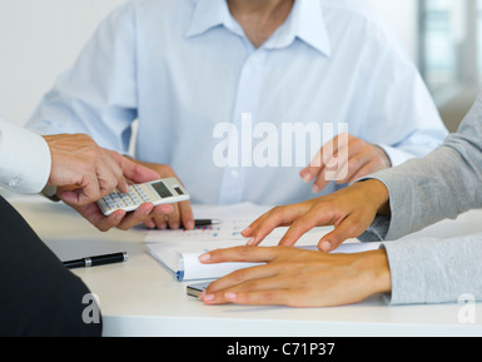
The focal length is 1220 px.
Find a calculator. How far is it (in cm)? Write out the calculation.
Pixel: (144, 196)
Edges: (98, 204), (184, 188)
Span in pixels = sqrt((184 - 98)^2 + (204 - 188)^2) = 87 px
Real span: about 12.4 cm
Distance from the camera = focal length * real span / span in pixels = 1220 * 12.4 / 87 = 173.9 cm
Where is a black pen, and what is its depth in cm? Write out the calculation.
Pixel: (97, 261)
Edges: (64, 264), (127, 256)
Span in pixels = sqrt((127 - 64)^2 + (264 - 256)^2) = 64 px
Real span: about 8.2 cm
Distance from the camera = focal length * real span / span in pixels = 1220 * 8.2 / 64 = 156.3 cm
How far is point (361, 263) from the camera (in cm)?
140.3
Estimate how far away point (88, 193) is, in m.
1.609
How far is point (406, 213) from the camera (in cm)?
166.7
